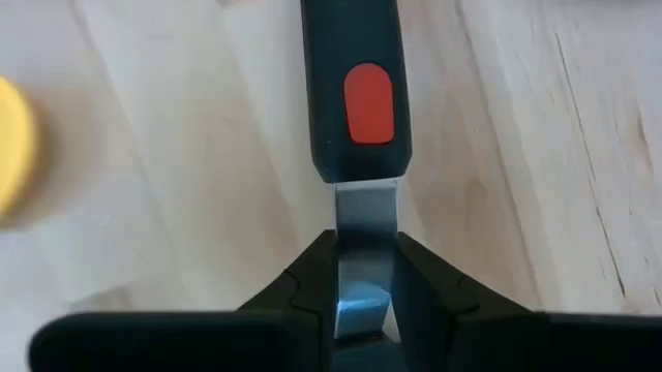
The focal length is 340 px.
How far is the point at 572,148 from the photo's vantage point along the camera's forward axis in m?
0.124

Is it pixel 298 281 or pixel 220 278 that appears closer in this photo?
pixel 298 281

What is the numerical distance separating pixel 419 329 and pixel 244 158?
0.080m

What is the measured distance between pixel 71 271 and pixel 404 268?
0.394 feet

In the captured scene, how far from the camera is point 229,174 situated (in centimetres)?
12.0

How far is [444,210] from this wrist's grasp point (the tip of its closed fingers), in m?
0.037

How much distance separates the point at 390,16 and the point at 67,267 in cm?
13.7

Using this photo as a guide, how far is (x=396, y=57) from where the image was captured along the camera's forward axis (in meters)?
0.085

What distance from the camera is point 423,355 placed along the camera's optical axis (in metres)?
0.071

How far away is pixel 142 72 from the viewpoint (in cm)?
11.5

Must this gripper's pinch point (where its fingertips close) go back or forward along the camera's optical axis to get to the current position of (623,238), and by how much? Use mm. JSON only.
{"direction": "forward", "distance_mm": 19}

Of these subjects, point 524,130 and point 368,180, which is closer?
point 368,180

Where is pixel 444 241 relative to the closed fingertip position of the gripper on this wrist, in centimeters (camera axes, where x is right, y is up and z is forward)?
(3.2, -0.1, 1.6)

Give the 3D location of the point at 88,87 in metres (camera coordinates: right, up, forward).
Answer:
(-0.084, 0.035, 0.114)

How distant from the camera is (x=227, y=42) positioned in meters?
0.115

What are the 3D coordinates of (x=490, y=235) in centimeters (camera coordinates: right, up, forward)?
(6.0, -1.7, 12.6)

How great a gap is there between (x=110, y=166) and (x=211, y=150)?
36 mm

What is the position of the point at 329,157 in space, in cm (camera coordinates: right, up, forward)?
(0.0, 0.8, 8.5)

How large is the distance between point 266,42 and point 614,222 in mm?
147

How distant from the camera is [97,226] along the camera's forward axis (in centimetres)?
12.0

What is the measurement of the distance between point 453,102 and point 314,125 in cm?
6.1

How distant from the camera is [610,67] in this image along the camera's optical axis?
4.76 inches

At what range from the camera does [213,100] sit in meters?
0.117

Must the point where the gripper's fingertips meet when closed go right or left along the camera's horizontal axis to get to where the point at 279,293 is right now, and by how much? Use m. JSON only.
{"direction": "left", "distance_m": 0.020}
